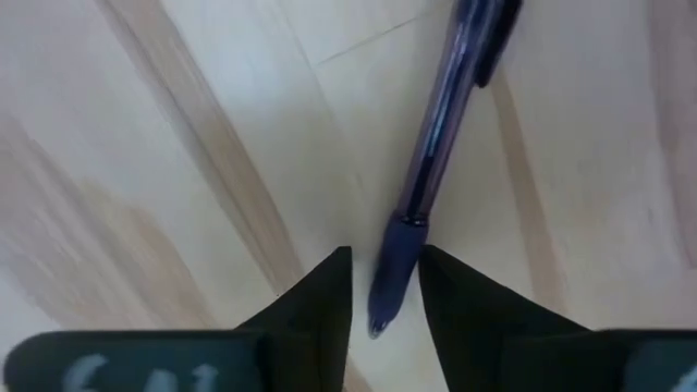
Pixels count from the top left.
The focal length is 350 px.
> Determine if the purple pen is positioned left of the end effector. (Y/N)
N
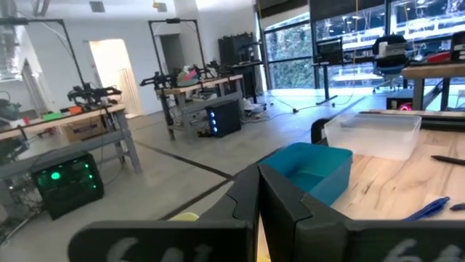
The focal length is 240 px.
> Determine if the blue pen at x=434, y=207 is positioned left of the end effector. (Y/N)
N
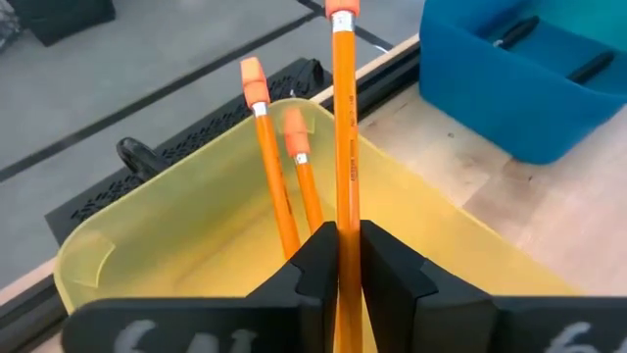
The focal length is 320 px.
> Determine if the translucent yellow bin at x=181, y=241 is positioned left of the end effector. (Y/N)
Y
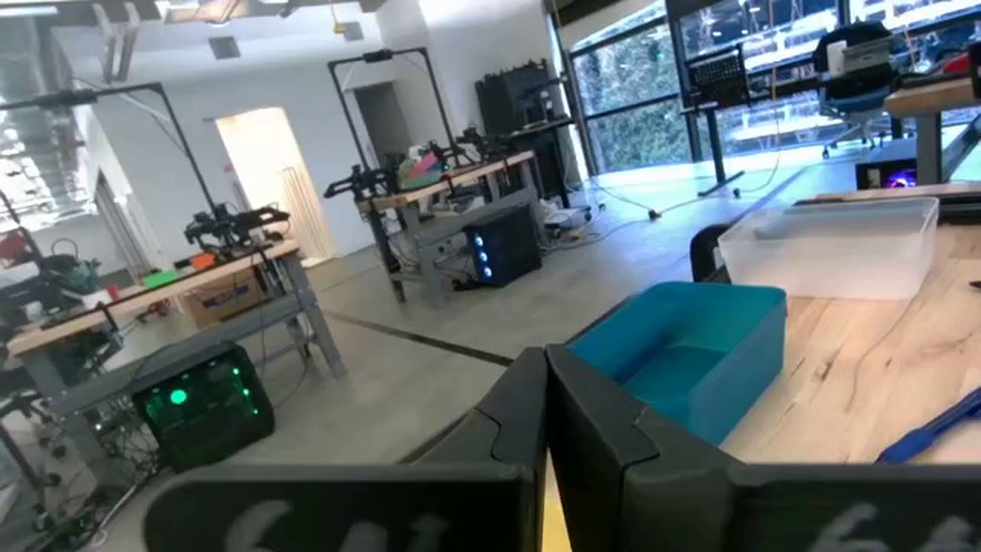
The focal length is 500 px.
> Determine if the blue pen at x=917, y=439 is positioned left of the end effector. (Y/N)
N
